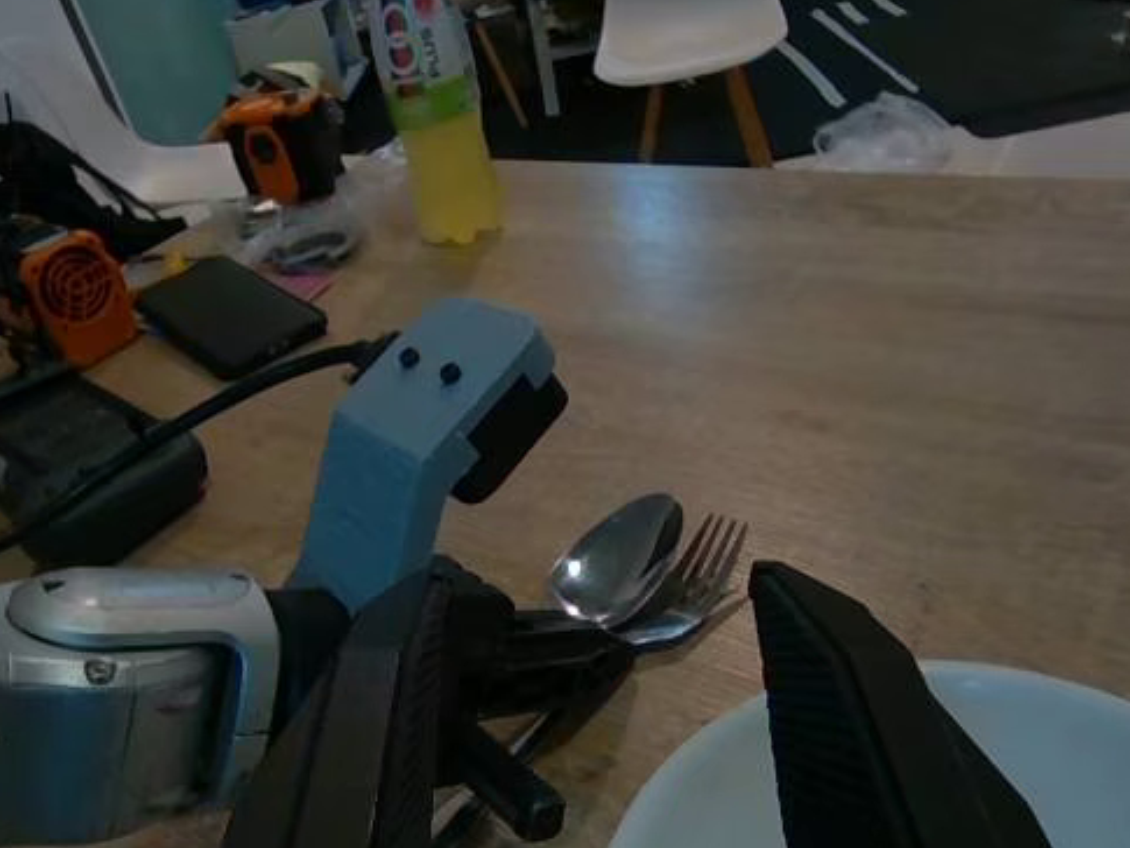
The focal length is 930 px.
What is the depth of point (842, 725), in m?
0.08
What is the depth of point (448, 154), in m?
0.57
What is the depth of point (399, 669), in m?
0.08
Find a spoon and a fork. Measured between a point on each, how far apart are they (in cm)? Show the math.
Spoon: pixel (613, 571), depth ≈ 31.1 cm
Fork: pixel (695, 588), depth ≈ 31.2 cm
Difference in the image plane ≈ 2.8 cm
Depth difference = 31.2 - 31.1 = 0.1 cm
Distance = sqrt(difference in the image plane^2 + depth difference^2) = sqrt(2.8^2 + 0.1^2) = 2.8 cm
